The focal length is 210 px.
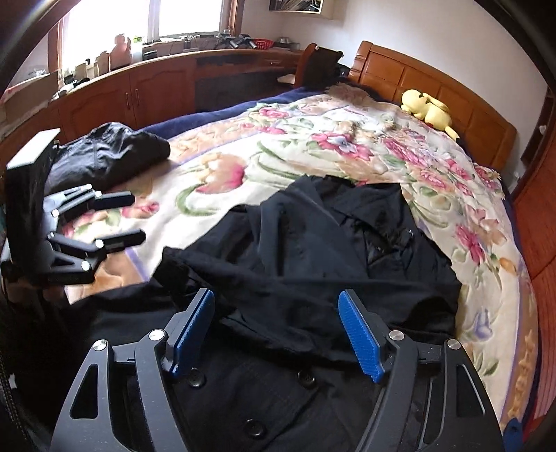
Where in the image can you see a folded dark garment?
(104, 156)

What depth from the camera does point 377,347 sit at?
0.067 metres

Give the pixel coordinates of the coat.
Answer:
(313, 250)
